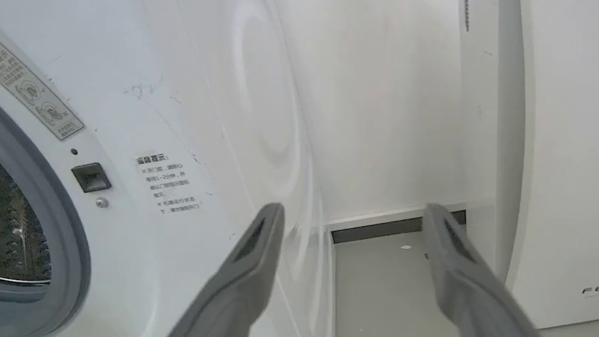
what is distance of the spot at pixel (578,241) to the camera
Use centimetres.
The estimated depth of the spot at pixel (578,241) from the camera is 43.1 centimetres.
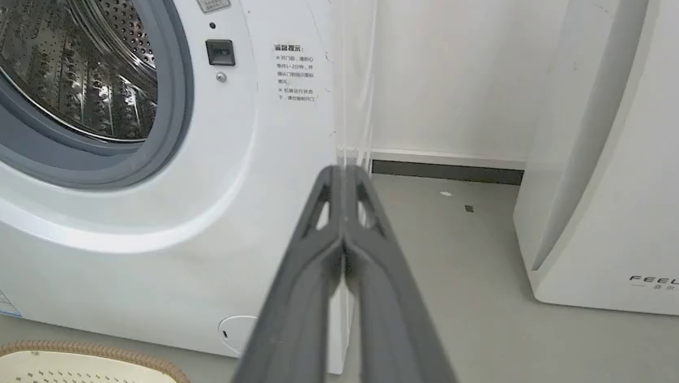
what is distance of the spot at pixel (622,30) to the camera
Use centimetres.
The estimated depth of the spot at pixel (622,30) from the camera is 42.3 centimetres.
